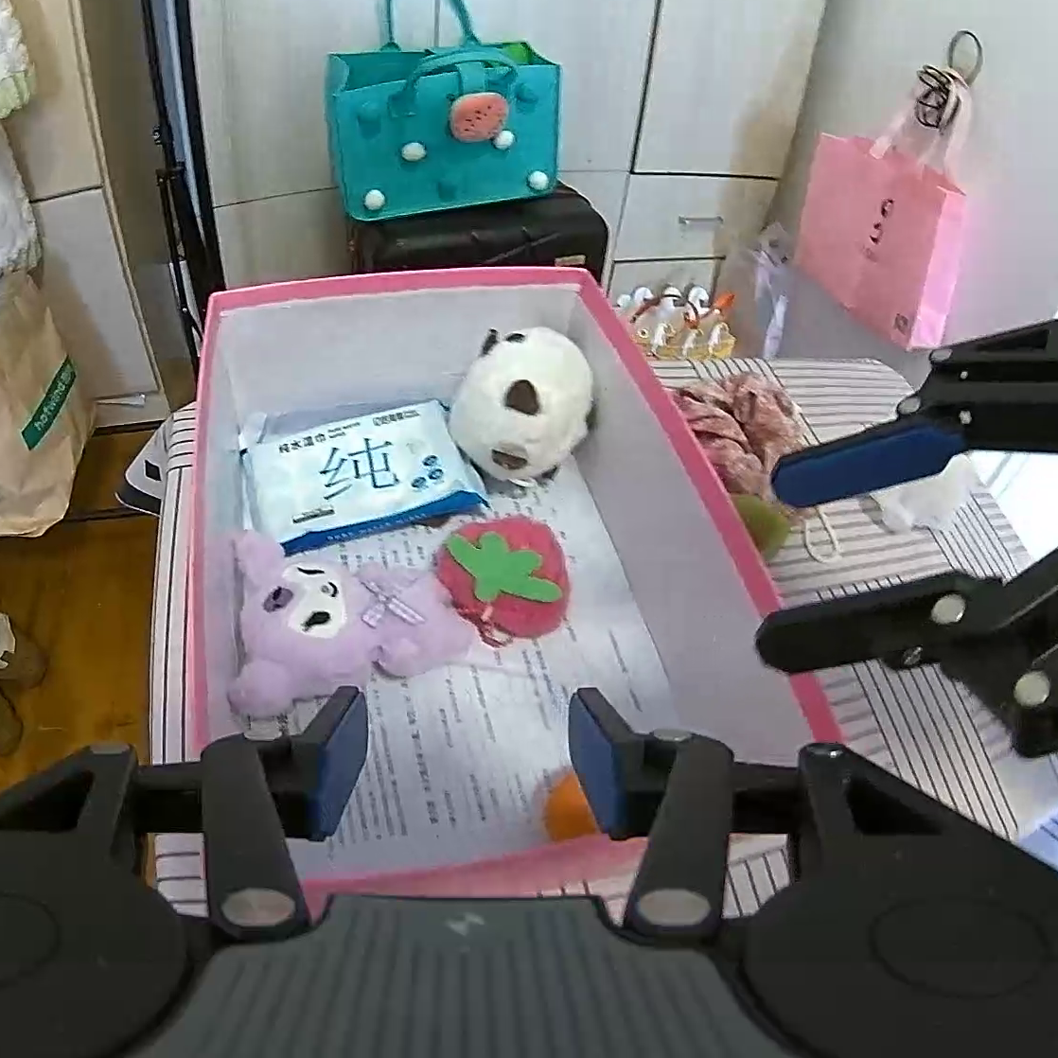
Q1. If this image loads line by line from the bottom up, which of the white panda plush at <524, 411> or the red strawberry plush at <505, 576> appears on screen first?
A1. the red strawberry plush

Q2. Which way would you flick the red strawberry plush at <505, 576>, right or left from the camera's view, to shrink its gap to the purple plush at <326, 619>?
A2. left

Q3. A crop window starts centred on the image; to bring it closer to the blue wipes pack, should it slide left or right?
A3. left

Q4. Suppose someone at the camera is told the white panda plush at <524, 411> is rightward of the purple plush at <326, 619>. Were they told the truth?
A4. yes

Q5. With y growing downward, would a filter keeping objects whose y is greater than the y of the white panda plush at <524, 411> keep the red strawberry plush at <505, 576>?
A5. yes

